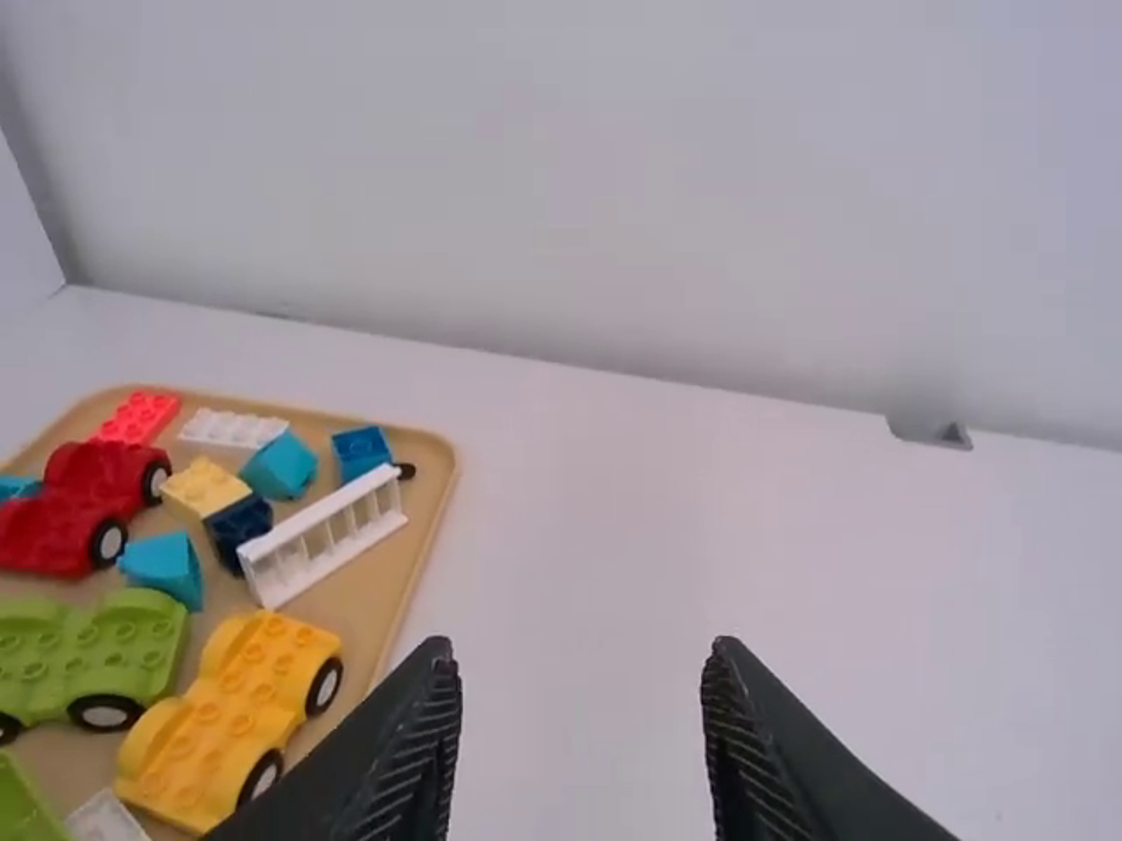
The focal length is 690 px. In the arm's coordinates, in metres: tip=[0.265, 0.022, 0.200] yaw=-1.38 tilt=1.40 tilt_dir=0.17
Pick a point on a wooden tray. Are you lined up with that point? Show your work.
Wooden tray: at (377, 586)
Where the gripper would land if it went straight down: below the picture
Offset right in the picture ≈ -0.091 m
Offset up in the picture ≈ 0.204 m
Picture right, in the arm's axes = (cos(yaw), sin(yaw)) = (cos(-1.38), sin(-1.38)) = (0.190, -0.982)
Picture up, in the arm's axes = (-sin(yaw), cos(yaw)) = (0.982, 0.190)
Move = offset right × picture right + offset up × picture up = -0.091 × (0.190, -0.982) + 0.204 × (0.982, 0.190) = (0.183, 0.128) m
New position = tip + move = (0.265, 0.022) + (0.183, 0.128) = (0.448, 0.150) m
Distance to move = √(0.183² + 0.128²) = 0.223 m
Lined up (within 0.02 m)? 0.223 ≥ 0.02, so no
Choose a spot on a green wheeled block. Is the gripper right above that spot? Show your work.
Green wheeled block: at (109, 652)
Where the gripper would land if it went straight down: below the picture
Offset right in the picture ≈ -0.199 m
Offset up in the picture ≈ 0.138 m
Picture right, in the arm's axes = (cos(yaw), sin(yaw)) = (cos(-1.38), sin(-1.38)) = (0.190, -0.982)
Picture up, in the arm's axes = (-sin(yaw), cos(yaw)) = (0.982, 0.190)
Move = offset right × picture right + offset up × picture up = -0.199 × (0.190, -0.982) + 0.138 × (0.982, 0.190) = (0.098, 0.222) m
New position = tip + move = (0.265, 0.022) + (0.098, 0.222) = (0.363, 0.244) m
Distance to move = √(0.098² + 0.222²) = 0.243 m
Lined up (within 0.02 m)? 0.243 ≥ 0.02, so no
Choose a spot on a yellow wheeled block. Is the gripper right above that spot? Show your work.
Yellow wheeled block: at (228, 715)
Where the gripper would land if it went straight down: below the picture
Offset right in the picture ≈ -0.134 m
Offset up in the picture ≈ 0.111 m
Picture right, in the arm's axes = (cos(yaw), sin(yaw)) = (cos(-1.38), sin(-1.38)) = (0.190, -0.982)
Picture up, in the arm's axes = (-sin(yaw), cos(yaw)) = (0.982, 0.190)
Move = offset right × picture right + offset up × picture up = -0.134 × (0.190, -0.982) + 0.111 × (0.982, 0.190) = (0.084, 0.153) m
New position = tip + move = (0.265, 0.022) + (0.084, 0.153) = (0.349, 0.175) m
Distance to move = √(0.084² + 0.153²) = 0.175 m
Lined up (within 0.02 m)? 0.175 ≥ 0.02, so no
